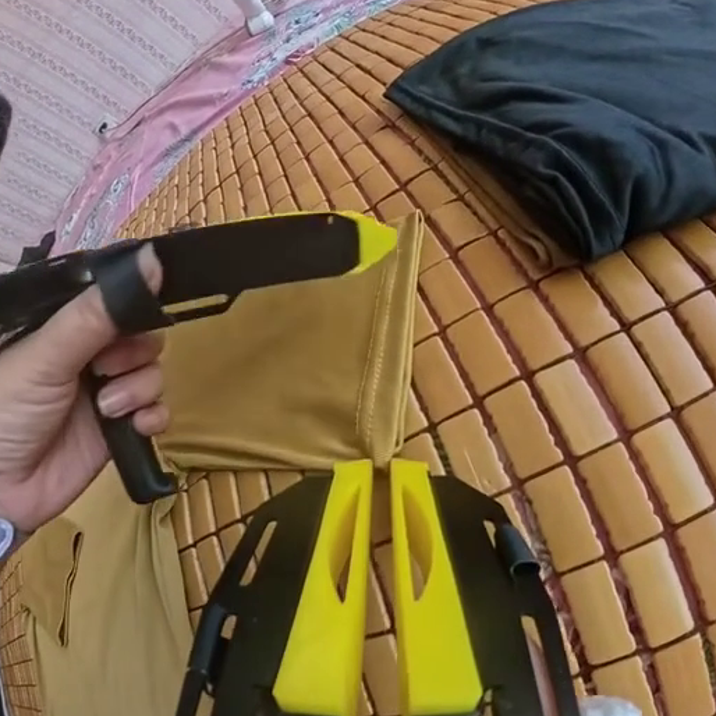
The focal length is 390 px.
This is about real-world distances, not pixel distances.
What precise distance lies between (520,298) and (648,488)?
0.093m

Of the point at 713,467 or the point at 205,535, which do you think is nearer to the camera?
the point at 713,467

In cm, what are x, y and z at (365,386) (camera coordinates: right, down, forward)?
(0.3, 1.3, 17.8)

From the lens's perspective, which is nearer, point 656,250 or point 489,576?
point 489,576

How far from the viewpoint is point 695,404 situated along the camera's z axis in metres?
0.110

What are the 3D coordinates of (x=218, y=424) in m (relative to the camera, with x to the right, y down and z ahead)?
(-0.083, 0.036, 0.221)

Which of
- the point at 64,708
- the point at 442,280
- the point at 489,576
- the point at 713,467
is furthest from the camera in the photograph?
the point at 64,708

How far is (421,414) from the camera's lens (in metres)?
0.164

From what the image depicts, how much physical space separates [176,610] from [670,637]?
10.26 inches

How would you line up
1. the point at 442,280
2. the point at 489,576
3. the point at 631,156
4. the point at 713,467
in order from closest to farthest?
the point at 489,576, the point at 713,467, the point at 631,156, the point at 442,280

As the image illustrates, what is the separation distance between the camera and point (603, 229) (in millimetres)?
132

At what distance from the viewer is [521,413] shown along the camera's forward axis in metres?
0.143

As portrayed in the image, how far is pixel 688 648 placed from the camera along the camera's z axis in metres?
0.076

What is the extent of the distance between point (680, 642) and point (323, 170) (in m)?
0.340

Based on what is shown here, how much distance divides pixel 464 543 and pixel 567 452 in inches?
2.92

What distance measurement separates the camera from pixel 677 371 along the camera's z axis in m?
0.118

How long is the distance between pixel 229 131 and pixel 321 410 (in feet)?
1.421

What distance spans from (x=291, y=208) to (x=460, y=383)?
0.199 meters

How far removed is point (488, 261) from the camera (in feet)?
0.584

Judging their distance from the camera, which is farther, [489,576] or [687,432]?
[687,432]

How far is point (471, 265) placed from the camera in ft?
0.597

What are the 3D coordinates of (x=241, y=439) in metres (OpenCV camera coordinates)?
(-0.064, 0.042, 0.206)

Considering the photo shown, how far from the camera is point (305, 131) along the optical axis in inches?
13.11
